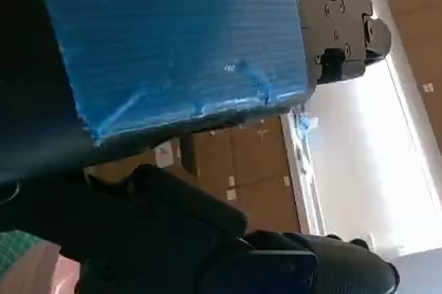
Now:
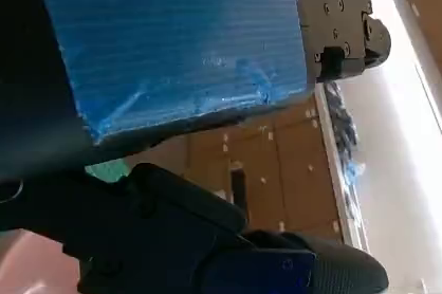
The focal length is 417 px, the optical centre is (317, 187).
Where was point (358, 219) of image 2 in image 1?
[310, 174]
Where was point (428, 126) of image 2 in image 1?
[383, 81]
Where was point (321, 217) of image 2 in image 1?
[272, 172]
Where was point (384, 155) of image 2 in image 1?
[337, 110]
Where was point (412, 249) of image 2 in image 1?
[363, 204]
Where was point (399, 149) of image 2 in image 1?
[352, 104]
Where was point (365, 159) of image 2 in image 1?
[318, 113]
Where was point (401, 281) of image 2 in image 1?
[350, 236]
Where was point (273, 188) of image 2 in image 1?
[222, 141]
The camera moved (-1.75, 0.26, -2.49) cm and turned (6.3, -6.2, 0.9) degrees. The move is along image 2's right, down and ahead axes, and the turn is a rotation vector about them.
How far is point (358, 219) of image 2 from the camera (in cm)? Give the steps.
Match in image 1: (310, 174)
Lens distortion: small
With the camera's turn undone = (310, 174) rotated by (-6.3, 6.2, -0.9) degrees = (355, 220)
Parallax in x = 355 − 358 = -3 px, too small to triangulate
Estimated depth ≈ 228.9 cm
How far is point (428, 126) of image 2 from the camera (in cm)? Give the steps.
Match in image 1: (383, 81)
Lens distortion: small
With the camera's turn undone = (383, 81) rotated by (-6.3, 6.2, -0.9) degrees = (427, 125)
Parallax in x = 427 − 428 = -1 px, too small to triangulate
Estimated depth ≈ 259.9 cm
